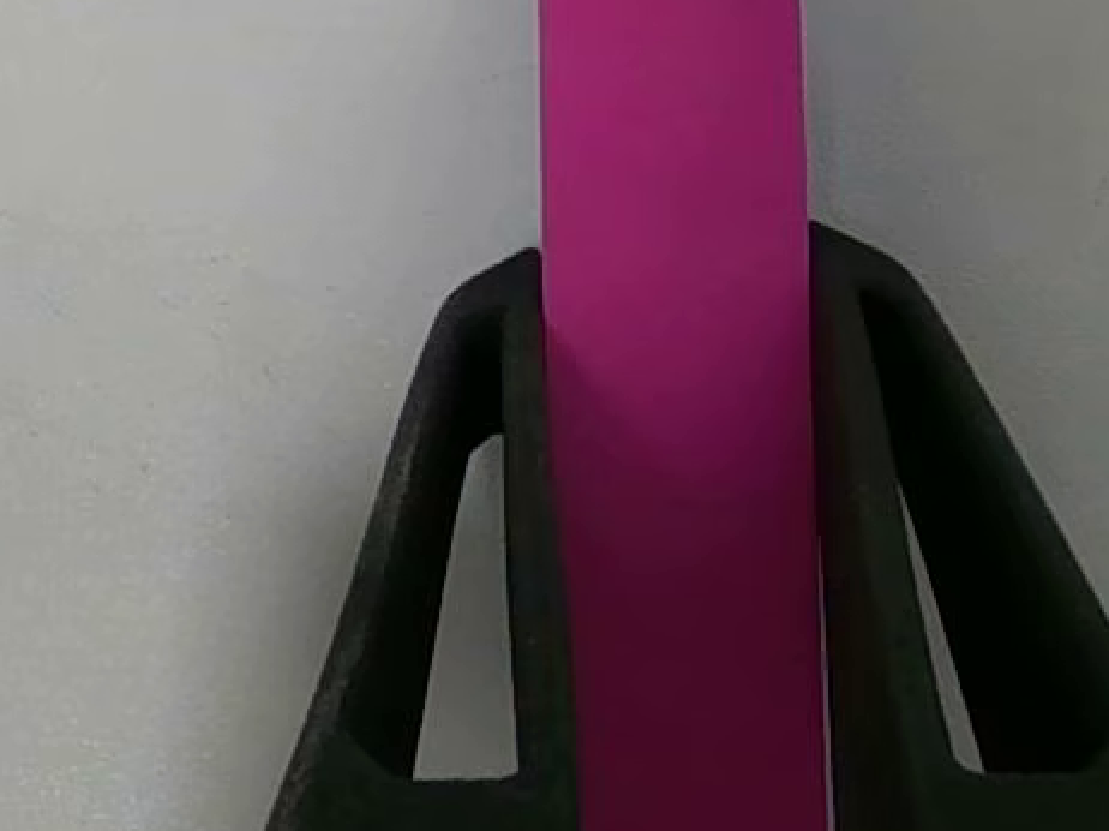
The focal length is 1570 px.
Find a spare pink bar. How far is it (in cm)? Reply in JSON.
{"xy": [673, 82], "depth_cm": 11.8}
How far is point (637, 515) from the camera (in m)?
0.116
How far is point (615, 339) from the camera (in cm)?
11.7
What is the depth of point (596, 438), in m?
0.117
